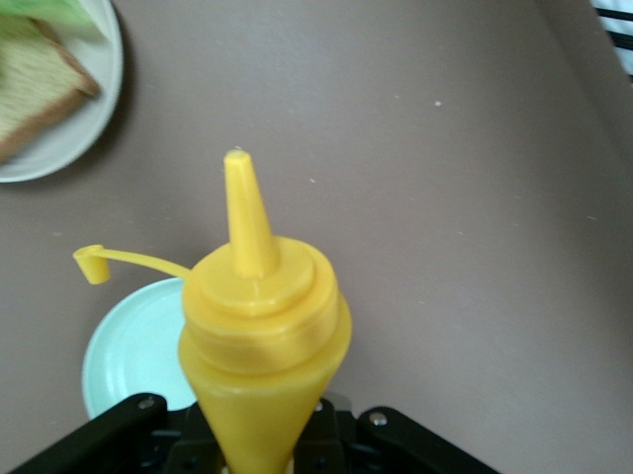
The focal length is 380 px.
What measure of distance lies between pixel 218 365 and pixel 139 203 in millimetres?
274

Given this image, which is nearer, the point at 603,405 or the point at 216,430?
the point at 216,430

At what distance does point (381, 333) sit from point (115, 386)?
245 millimetres

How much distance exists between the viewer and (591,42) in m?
0.320

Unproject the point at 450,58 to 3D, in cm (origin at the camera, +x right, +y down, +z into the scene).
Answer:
(11.1, -15.2, 32.0)

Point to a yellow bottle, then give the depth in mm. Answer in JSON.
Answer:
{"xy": [262, 335], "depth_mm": 96}

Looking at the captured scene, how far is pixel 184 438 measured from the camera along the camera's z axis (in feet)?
0.331

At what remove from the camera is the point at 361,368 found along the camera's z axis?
35.7cm

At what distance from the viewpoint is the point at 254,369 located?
98mm

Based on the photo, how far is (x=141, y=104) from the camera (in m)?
0.320

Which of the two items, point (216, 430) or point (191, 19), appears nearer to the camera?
point (216, 430)

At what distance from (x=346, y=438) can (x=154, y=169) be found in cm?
29.0

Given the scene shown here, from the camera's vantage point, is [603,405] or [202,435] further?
[603,405]

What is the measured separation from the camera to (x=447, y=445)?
0.322ft

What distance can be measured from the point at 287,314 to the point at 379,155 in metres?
0.256

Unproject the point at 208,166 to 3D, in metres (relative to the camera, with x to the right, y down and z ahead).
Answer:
(-0.095, -0.062, 0.328)

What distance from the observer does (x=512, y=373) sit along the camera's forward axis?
361 mm

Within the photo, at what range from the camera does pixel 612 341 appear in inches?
14.13
